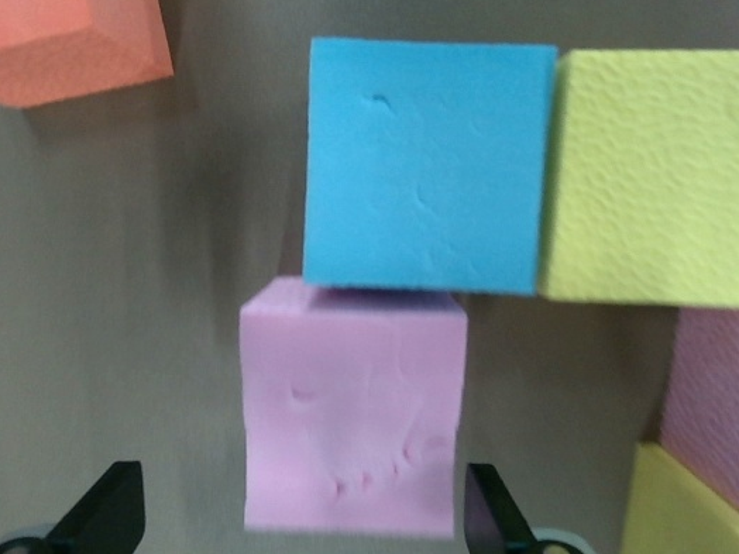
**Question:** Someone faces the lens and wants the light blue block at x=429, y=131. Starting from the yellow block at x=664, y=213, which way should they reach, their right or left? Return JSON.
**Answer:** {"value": "right"}

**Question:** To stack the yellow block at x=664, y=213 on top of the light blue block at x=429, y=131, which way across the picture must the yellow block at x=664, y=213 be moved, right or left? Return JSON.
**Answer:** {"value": "left"}

